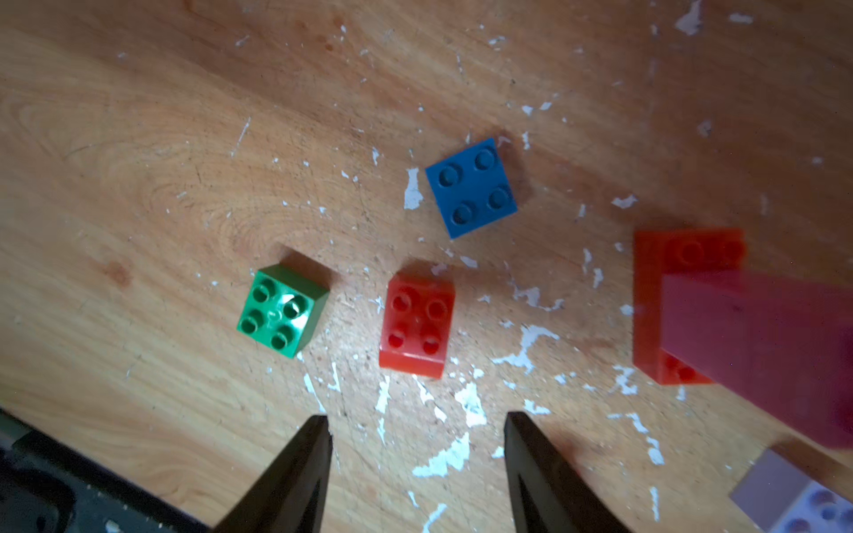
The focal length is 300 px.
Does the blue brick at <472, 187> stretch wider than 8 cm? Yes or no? No
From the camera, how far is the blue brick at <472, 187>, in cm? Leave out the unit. 13.1
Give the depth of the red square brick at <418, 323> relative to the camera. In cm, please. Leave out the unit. 14.0
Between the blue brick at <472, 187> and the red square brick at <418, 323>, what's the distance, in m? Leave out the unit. 0.062
